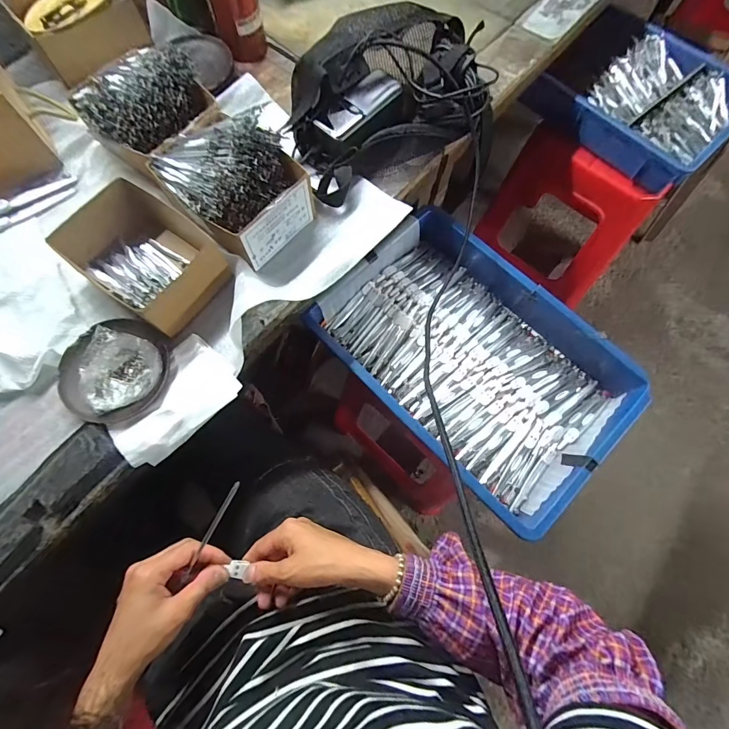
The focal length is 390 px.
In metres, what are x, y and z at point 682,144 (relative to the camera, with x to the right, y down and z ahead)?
(0.571, -0.394, 0.698)

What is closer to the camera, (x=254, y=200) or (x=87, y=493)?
(x=87, y=493)

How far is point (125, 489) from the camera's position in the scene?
0.436 metres

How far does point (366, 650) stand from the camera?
0.368m

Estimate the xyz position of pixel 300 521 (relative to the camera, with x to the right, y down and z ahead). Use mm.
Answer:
(-66, 161, 401)

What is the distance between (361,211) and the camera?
1.678ft

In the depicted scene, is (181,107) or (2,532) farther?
(181,107)

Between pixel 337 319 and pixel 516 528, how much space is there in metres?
0.380

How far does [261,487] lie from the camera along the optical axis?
0.510 meters

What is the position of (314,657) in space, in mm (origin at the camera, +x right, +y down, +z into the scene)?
(-47, 274, 364)

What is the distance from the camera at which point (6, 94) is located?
0.467 metres

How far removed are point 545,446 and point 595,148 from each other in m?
0.584

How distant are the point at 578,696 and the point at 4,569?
501 mm

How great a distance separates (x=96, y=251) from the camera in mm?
475

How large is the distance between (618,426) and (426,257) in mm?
380

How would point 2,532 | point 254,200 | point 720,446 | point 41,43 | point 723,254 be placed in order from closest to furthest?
point 2,532 < point 254,200 < point 41,43 < point 720,446 < point 723,254

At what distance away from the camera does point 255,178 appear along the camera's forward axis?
1.510 feet

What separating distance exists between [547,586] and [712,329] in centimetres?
117.0

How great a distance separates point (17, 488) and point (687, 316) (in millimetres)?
1509

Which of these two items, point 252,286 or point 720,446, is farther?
point 720,446

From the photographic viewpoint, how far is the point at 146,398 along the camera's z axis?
16.56 inches

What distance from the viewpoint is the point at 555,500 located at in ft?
1.604

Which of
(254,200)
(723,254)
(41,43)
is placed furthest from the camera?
(723,254)
